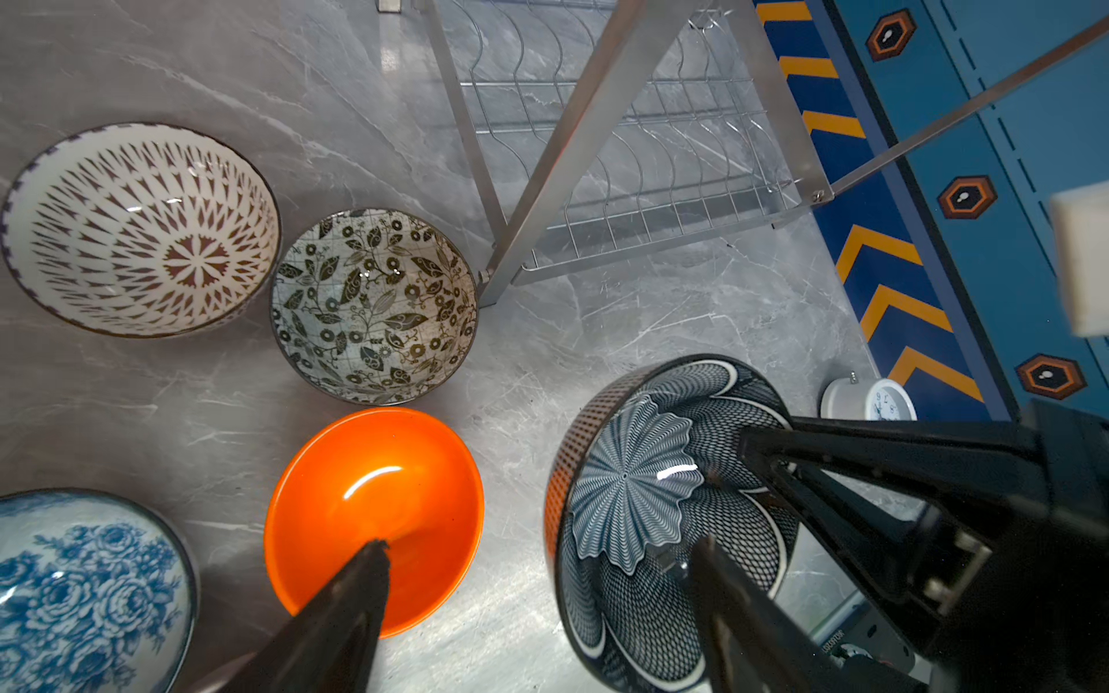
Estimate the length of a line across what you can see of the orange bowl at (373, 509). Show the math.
Physical span ≈ 11.0 cm
Edge pixels: (274, 492), (479, 545)
Span in pixels = √((479 - 274)² + (545 - 492)²) = 212 px
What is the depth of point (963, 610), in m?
0.114
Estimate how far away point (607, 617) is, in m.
0.148
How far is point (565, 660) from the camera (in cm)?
28.4
